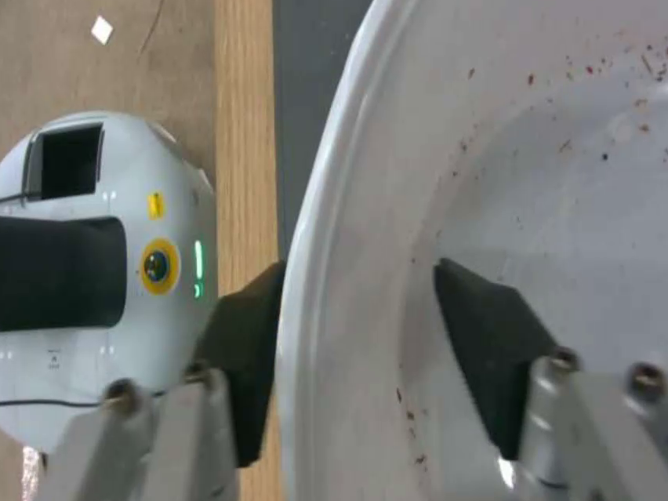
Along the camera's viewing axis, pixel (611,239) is 148 millimeters out.
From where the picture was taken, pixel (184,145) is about 1061 millimeters away.
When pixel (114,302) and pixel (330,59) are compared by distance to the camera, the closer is pixel (330,59).
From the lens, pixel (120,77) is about 1113 millimeters away.
